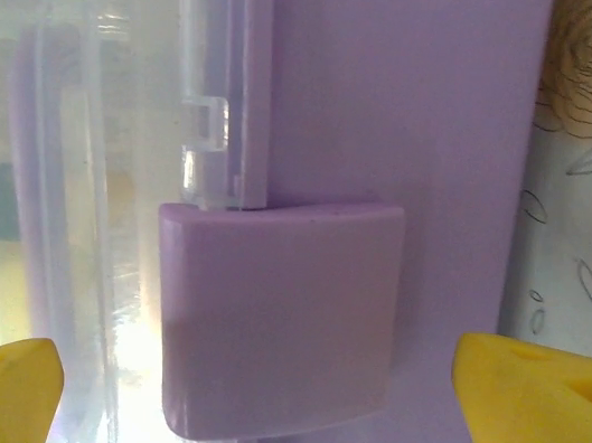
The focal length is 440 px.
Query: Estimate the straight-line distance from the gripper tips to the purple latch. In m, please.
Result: The straight-line distance between the gripper tips and the purple latch is 0.020 metres.
